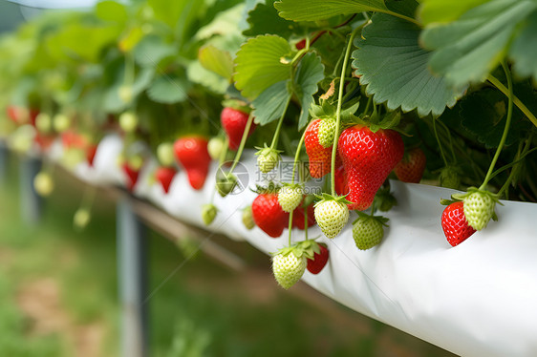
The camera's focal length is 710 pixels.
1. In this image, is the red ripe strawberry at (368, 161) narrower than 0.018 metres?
Nope.
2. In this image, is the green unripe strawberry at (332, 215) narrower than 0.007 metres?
Nope.
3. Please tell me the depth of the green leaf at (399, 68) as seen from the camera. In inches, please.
16
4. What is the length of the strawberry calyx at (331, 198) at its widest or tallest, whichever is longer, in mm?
21
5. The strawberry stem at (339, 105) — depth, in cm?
40
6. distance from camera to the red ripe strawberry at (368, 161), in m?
0.41
